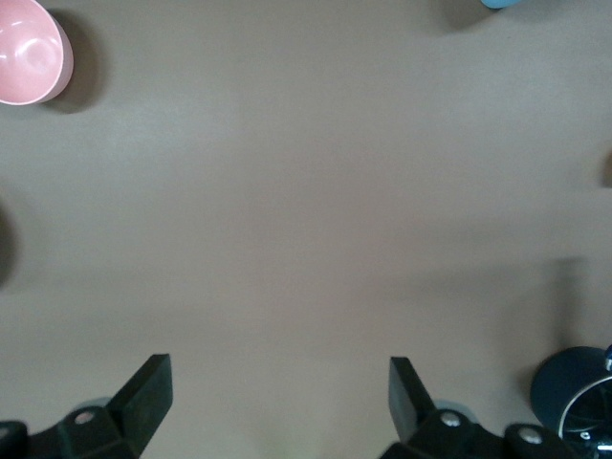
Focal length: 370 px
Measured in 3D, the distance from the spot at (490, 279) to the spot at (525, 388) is 19.9 cm.
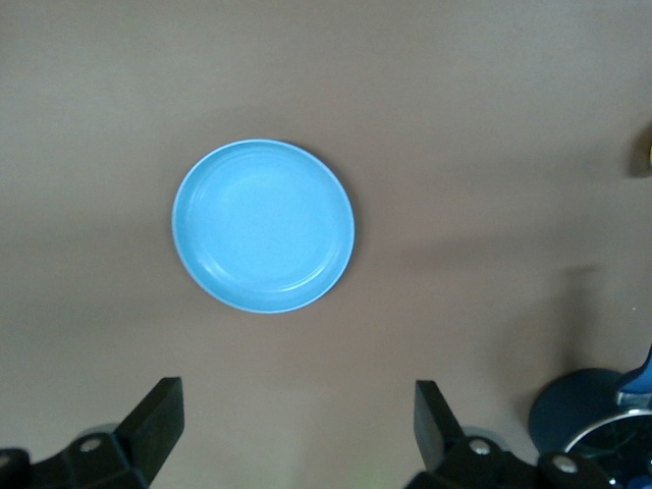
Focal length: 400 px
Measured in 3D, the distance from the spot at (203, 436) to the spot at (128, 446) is 50.4 cm.
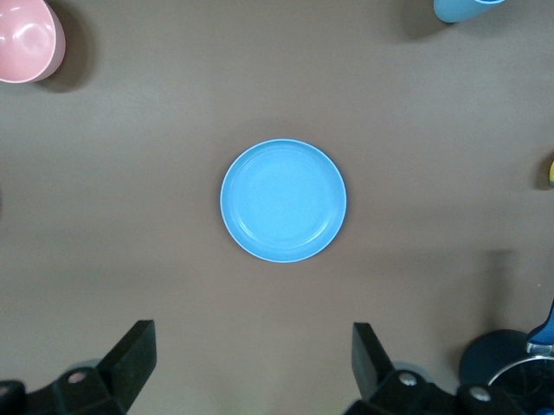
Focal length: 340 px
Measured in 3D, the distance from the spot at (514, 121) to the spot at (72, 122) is 69.5 cm.
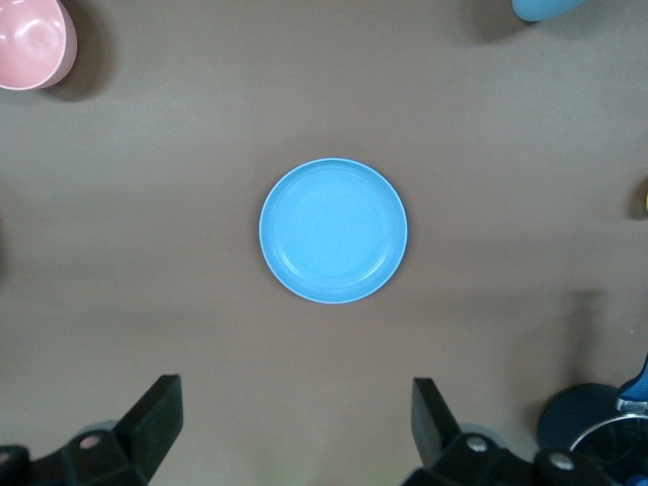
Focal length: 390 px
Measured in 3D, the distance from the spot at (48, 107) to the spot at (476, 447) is 63.7 cm.
